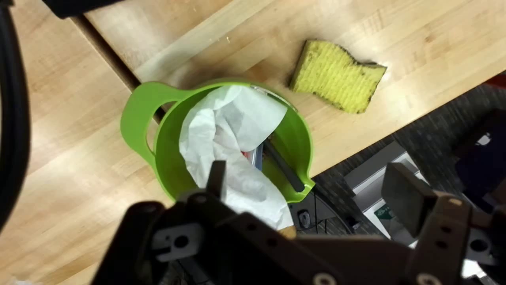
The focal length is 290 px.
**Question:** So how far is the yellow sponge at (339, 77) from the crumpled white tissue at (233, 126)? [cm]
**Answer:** Straight line: 15.2 cm.

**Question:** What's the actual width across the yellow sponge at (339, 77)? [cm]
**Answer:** I'd estimate 6.7 cm.

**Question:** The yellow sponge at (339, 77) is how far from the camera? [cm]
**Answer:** The camera is 37.4 cm from the yellow sponge at (339, 77).

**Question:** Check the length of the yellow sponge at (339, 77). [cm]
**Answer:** I'd guess 11.3 cm.

